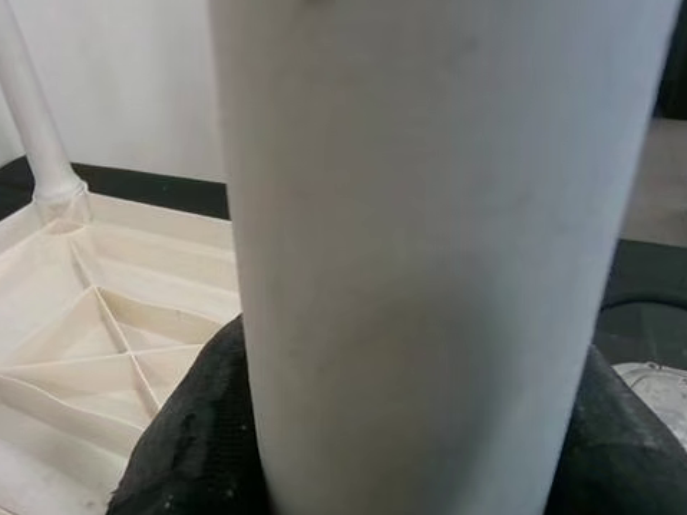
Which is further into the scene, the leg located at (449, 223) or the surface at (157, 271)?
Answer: In terms of distance to the camera, between the leg located at (449, 223) and the surface at (157, 271) the larger belongs to the surface at (157, 271).
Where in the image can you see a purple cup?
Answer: I can't spot any purple cup.
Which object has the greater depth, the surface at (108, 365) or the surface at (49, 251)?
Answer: Comparing how far the surface at (108, 365) and the surface at (49, 251) are from the camera, the farther is the surface at (49, 251).
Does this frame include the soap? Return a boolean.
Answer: false
